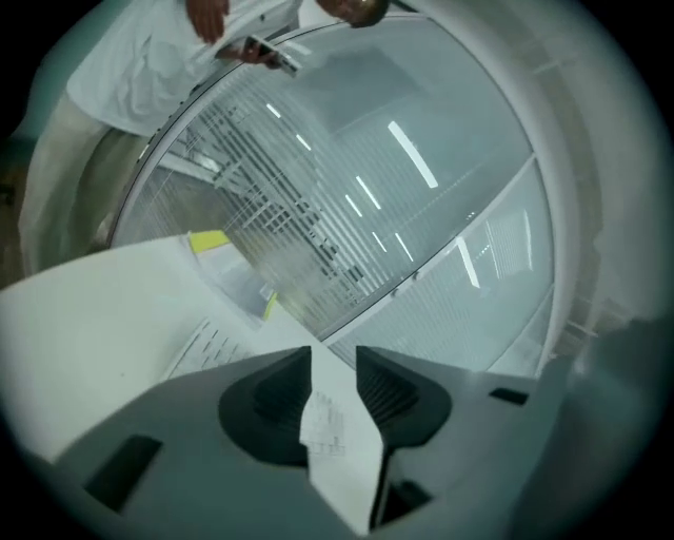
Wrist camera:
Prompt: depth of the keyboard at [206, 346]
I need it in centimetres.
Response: 17.7

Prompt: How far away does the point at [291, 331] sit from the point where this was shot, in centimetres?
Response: 42.3

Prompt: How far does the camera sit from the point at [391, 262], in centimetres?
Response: 50.2

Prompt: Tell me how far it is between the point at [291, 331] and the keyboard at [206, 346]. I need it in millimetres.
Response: 261

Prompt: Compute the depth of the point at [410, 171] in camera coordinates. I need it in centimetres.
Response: 42.5

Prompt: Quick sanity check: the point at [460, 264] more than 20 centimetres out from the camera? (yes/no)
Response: yes

